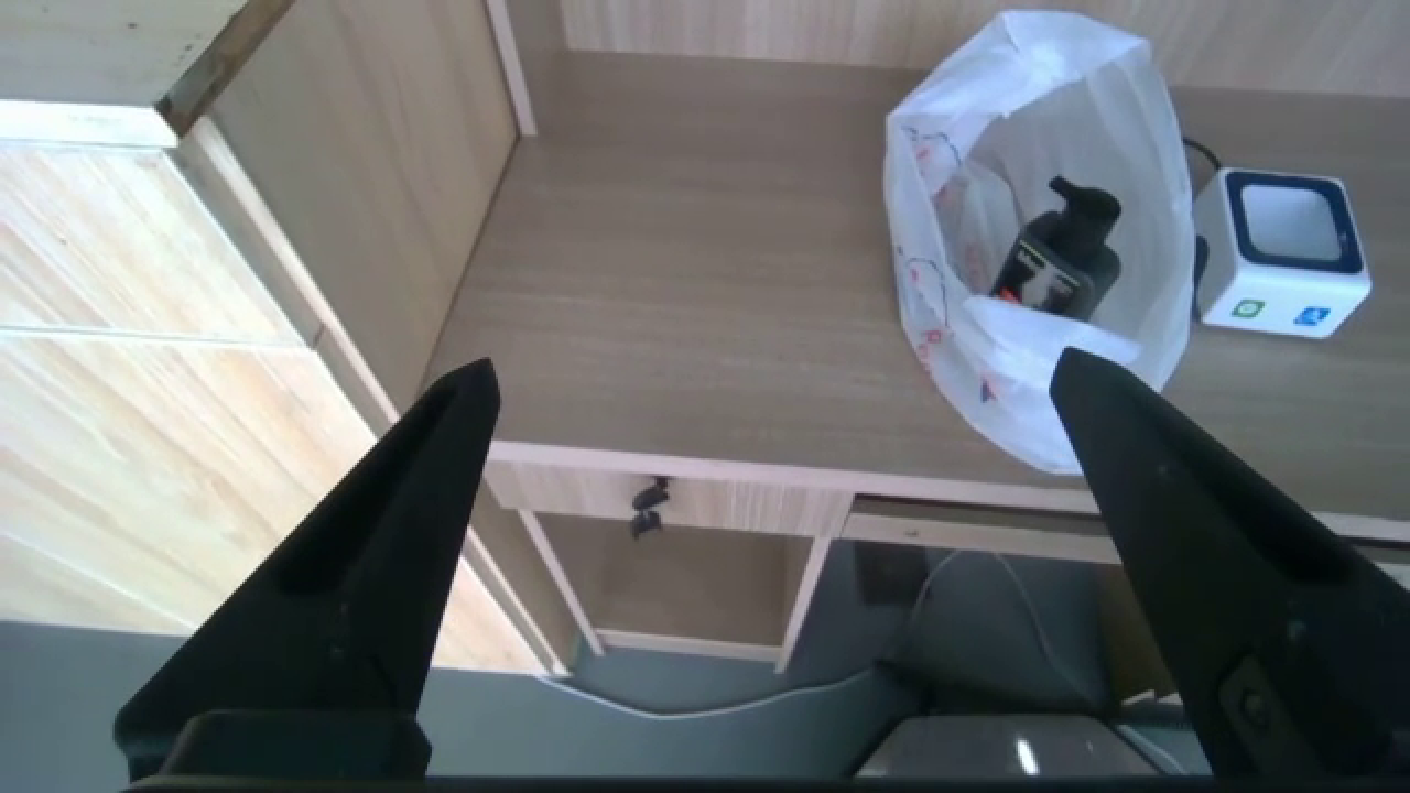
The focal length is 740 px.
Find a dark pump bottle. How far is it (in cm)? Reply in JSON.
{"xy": [1060, 272], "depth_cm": 47.1}
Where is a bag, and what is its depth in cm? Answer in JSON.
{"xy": [1040, 106], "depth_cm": 61.4}
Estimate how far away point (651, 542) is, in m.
1.107
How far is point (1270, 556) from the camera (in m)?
0.085
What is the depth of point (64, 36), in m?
0.315
